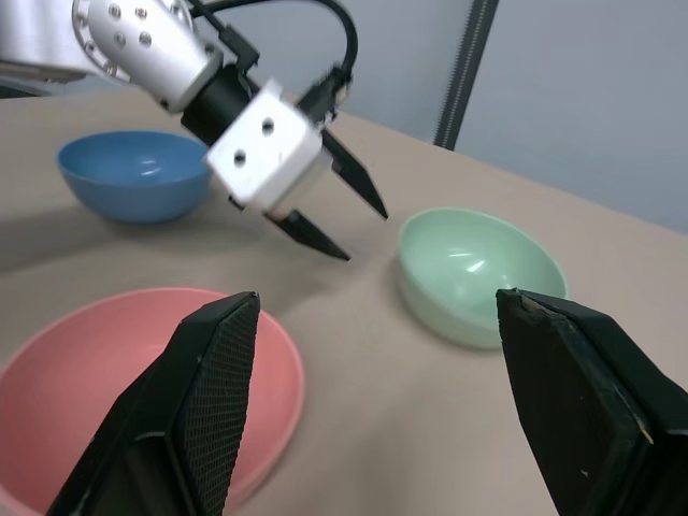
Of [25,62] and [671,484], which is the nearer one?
[671,484]

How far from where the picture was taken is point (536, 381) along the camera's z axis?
0.08m

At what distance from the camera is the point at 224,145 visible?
206 millimetres

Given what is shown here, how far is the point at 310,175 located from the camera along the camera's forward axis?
0.22m

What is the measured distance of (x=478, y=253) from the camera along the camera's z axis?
0.37 m

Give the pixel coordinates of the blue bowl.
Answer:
[133,173]

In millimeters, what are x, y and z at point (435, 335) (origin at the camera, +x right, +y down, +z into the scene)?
(73, 59, 319)

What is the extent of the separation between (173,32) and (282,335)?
0.17 meters

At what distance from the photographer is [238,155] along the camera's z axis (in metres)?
0.21

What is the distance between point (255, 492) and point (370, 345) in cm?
12.8

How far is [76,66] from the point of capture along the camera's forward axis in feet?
0.74

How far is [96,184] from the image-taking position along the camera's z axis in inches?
13.06

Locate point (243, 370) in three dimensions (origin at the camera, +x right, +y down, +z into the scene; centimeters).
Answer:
(-2.0, 2.4, 9.0)

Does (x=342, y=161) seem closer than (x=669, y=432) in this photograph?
No

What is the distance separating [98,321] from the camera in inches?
9.48

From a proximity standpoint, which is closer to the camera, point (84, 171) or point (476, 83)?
point (84, 171)

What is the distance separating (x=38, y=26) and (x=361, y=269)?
0.27m

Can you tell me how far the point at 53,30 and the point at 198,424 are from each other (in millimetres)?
245
